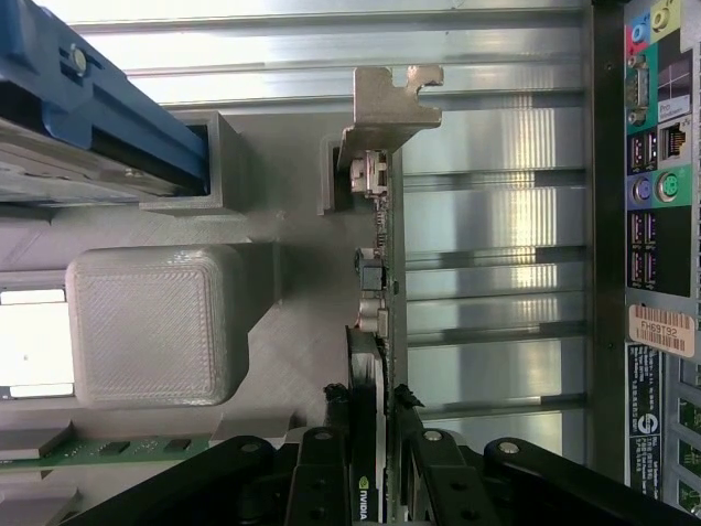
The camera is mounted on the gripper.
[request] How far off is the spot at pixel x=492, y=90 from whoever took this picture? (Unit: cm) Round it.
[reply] 22 centimeters
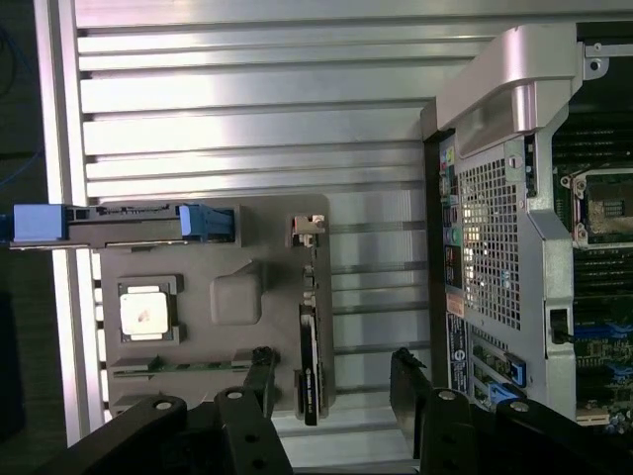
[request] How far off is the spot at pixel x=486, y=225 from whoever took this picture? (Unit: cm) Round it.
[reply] 28 centimeters
